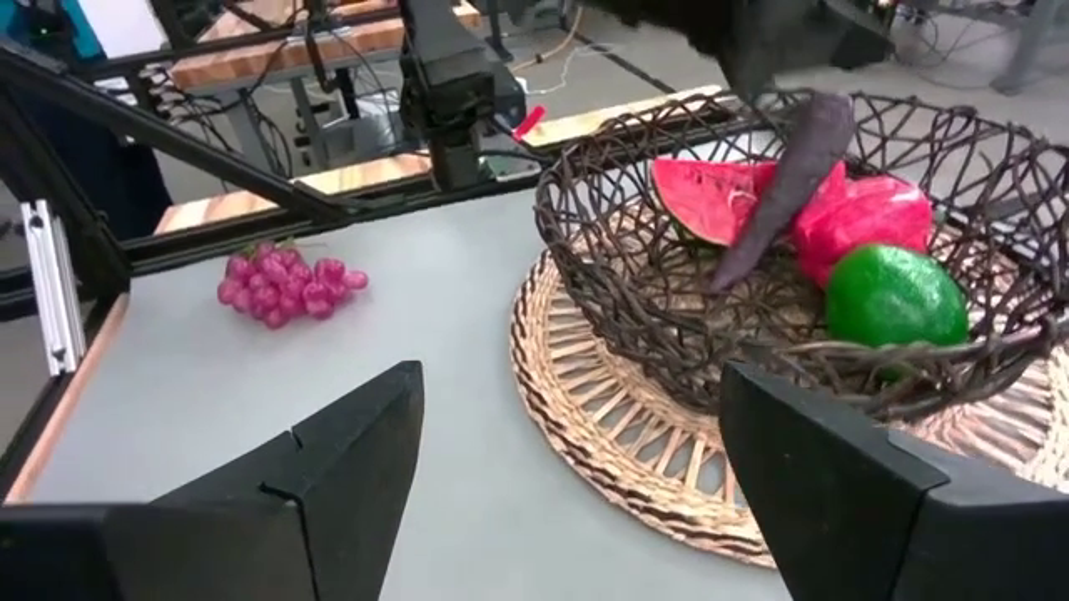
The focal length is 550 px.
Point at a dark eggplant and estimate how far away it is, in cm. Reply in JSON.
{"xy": [782, 172], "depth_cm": 38.1}
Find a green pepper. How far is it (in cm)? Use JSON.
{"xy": [896, 296], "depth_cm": 29.1}
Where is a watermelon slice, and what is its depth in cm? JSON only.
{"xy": [720, 197], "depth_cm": 40.8}
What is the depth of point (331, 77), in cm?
138.4
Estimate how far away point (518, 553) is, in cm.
28.0
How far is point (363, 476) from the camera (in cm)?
7.6
